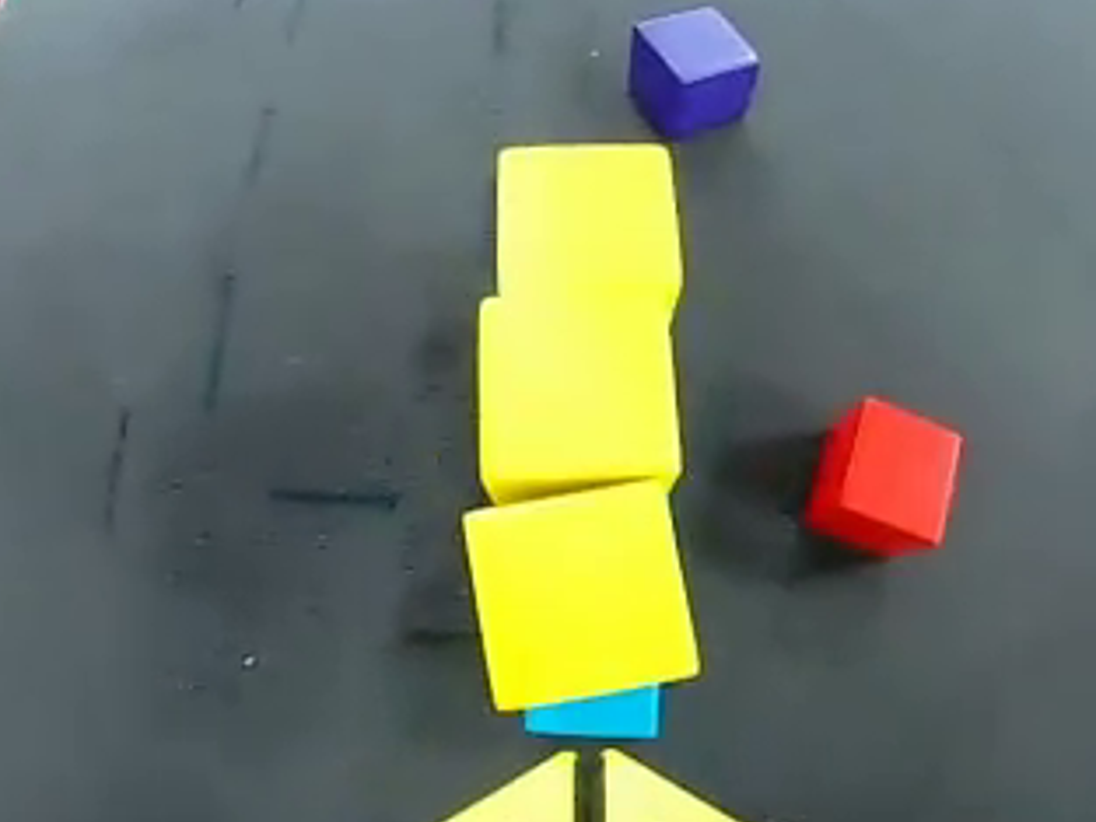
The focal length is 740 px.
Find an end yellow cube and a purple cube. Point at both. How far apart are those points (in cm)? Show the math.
End yellow cube: pixel (590, 211), depth ~ 12.0 cm
Purple cube: pixel (698, 64), depth ~ 20.0 cm
Difference in the image plane ~ 8.9 cm
Depth difference = 20.0 - 12.0 = 8.0 cm
Straight-line distance = sqrt(difference in the image plane**2 + depth difference**2) = sqrt(8.9**2 + 8.0**2) = 12.0 cm
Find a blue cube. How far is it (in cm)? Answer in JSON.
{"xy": [579, 725], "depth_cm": 16.1}
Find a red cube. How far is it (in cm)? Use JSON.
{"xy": [884, 484], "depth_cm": 17.4}
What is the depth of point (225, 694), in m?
0.19
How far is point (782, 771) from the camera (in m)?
0.19
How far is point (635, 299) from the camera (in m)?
0.12
